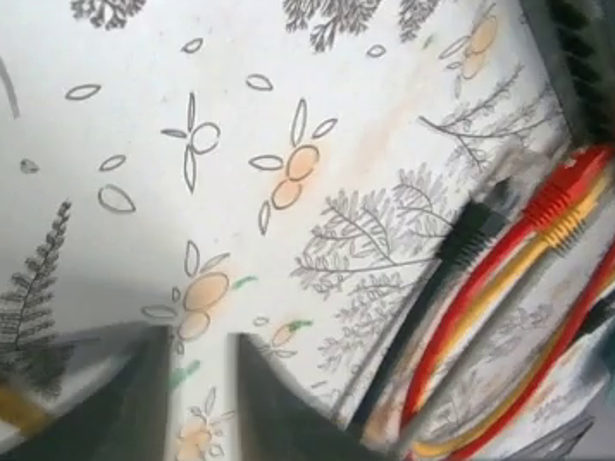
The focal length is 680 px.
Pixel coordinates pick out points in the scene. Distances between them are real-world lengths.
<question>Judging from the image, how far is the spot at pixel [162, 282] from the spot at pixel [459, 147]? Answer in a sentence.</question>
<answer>The 3D distance between the spot at pixel [162, 282] and the spot at pixel [459, 147] comes to 102 mm.</answer>
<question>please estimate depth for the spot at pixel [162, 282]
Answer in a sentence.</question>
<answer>The spot at pixel [162, 282] appears at a camera distance of 143 mm.</answer>
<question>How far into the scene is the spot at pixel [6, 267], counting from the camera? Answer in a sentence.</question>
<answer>Looking through the camera, the spot at pixel [6, 267] is about 111 mm away.</answer>
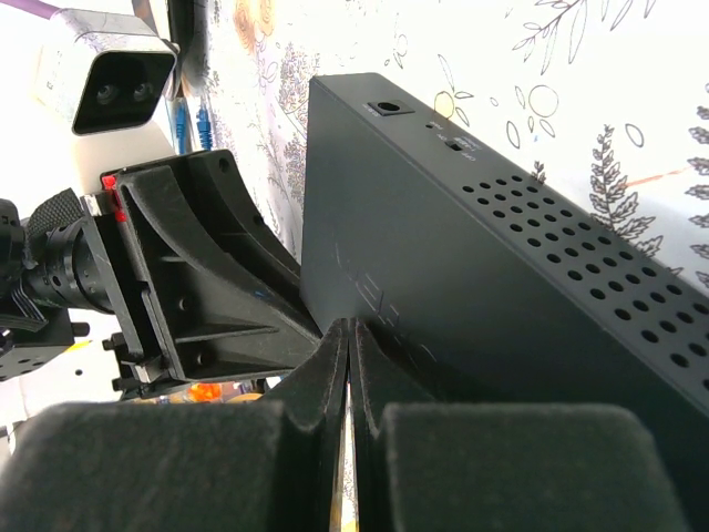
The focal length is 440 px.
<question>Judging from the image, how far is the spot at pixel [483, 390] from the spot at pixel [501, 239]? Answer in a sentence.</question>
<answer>The 3D distance between the spot at pixel [483, 390] and the spot at pixel [501, 239] comes to 36 mm.</answer>
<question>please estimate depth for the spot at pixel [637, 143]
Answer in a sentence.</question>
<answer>The spot at pixel [637, 143] appears at a camera distance of 80 mm.</answer>
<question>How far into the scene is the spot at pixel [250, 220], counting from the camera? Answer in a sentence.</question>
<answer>Looking through the camera, the spot at pixel [250, 220] is about 214 mm away.</answer>
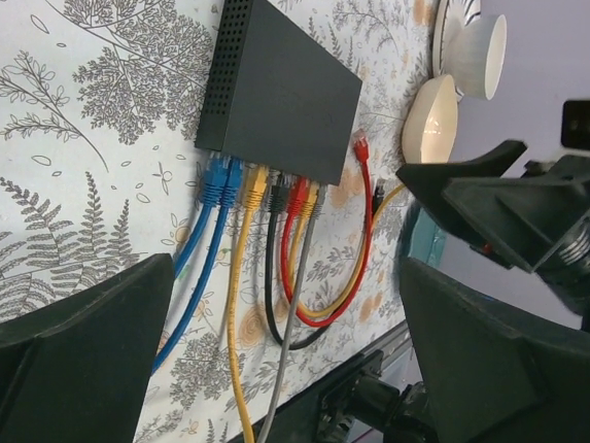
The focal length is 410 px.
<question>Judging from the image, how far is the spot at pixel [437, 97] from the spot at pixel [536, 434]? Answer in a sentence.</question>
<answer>The 3D distance between the spot at pixel [437, 97] and the spot at pixel [536, 434] comes to 552 mm.</answer>
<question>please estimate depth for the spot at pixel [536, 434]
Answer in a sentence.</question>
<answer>The spot at pixel [536, 434] appears at a camera distance of 70 mm.</answer>
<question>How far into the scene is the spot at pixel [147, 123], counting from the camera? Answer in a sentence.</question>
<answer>Looking through the camera, the spot at pixel [147, 123] is about 226 mm away.</answer>
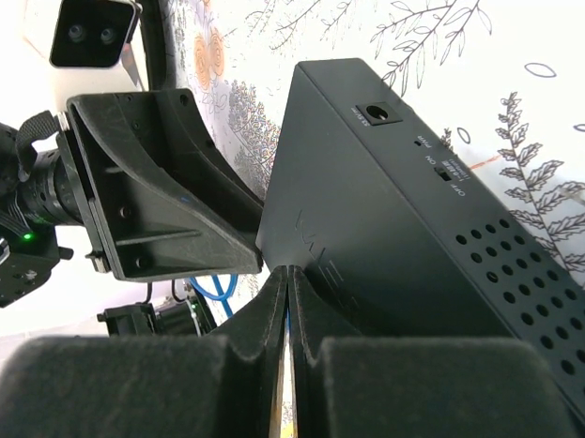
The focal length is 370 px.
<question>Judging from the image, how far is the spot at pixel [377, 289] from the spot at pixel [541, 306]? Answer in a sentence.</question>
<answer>The 3D distance between the spot at pixel [377, 289] and the spot at pixel [541, 306] comes to 38 mm.</answer>
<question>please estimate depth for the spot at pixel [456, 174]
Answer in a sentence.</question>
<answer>The spot at pixel [456, 174] appears at a camera distance of 94 mm.</answer>
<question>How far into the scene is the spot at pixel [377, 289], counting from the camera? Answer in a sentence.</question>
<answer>Looking through the camera, the spot at pixel [377, 289] is about 100 mm away.</answer>
